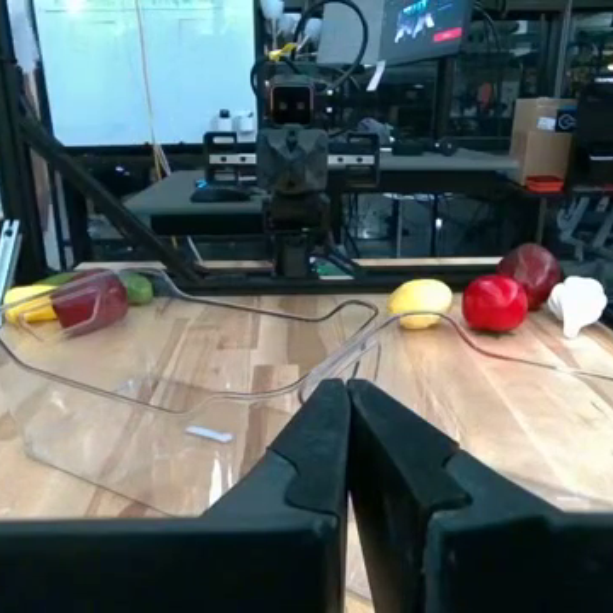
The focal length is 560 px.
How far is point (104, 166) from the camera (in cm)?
317.6
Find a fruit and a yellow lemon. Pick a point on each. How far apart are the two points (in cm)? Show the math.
Fruit: pixel (492, 298), depth ~ 60.9 cm
Yellow lemon: pixel (31, 312), depth ~ 64.6 cm
Difference in the image plane ~ 52.8 cm
Depth difference = 64.6 - 60.9 = 3.7 cm
Total distance = sqrt(difference in the image plane**2 + depth difference**2) = sqrt(52.8**2 + 3.7**2) = 52.9 cm
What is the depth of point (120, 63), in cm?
297.2
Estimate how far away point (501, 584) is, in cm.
4.3
